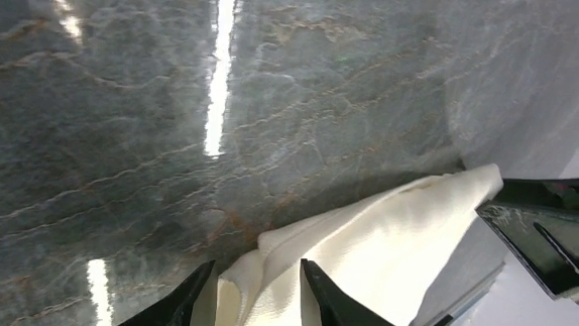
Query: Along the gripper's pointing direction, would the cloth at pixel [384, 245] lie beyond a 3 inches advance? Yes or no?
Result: no
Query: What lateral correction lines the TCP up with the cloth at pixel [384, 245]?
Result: right: 66 millimeters
